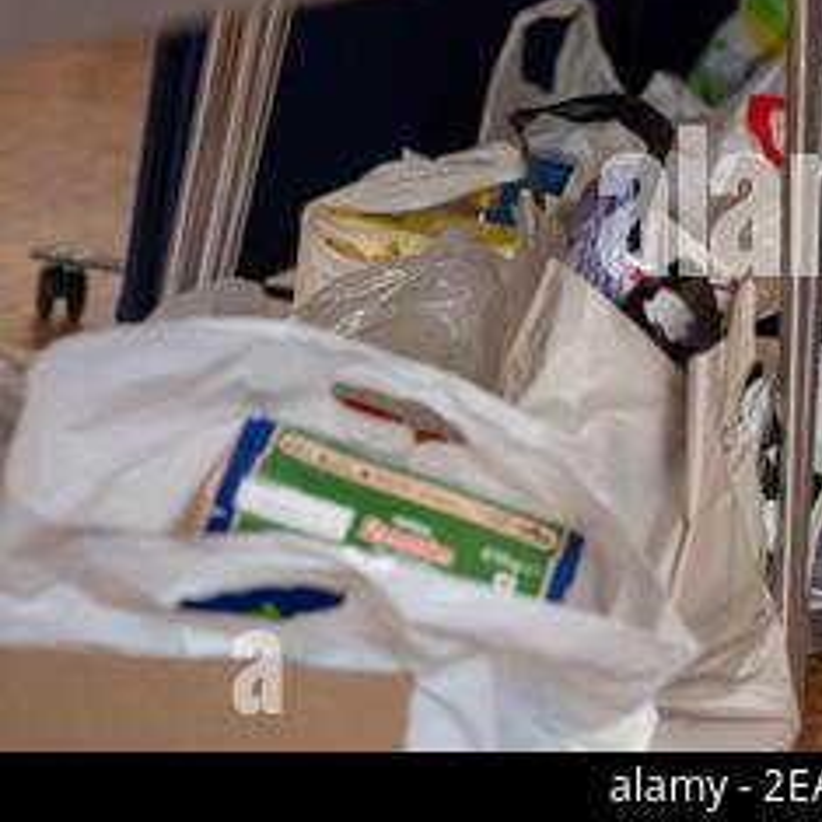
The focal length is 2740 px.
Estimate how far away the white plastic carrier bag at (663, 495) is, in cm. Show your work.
Edges: (605, 298), (654, 747)
Actual size ≈ 25.8 cm
Size in the image = √((654 − 605)² + (747 − 298)²) = 452 px
Distance = focal length × actual size / size in the image = 2740 × 25.8 / 452 = 156.4 cm
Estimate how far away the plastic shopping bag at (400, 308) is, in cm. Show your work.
Edges: (296, 302), (497, 372)
Actual size ≈ 13.9 cm
Size in the image = √((497 − 296)² + (372 − 302)²) = 213 px
Distance = focal length × actual size / size in the image = 2740 × 13.9 / 213 = 178.8 cm
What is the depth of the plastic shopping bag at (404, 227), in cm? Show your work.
Edges: (299, 235), (521, 178)
Actual size ≈ 17.2 cm
Size in the image = √((521 − 299)² + (235 − 178)²) = 229 px
Distance = focal length × actual size / size in the image = 2740 × 17.2 / 229 = 205.8 cm
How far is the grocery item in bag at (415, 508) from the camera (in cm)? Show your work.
Edges: (218, 472), (583, 544)
Actual size ≈ 19.6 cm
Size in the image = √((583 − 218)² + (544 − 472)²) = 372 px
Distance = focal length × actual size / size in the image = 2740 × 19.6 / 372 = 144.4 cm
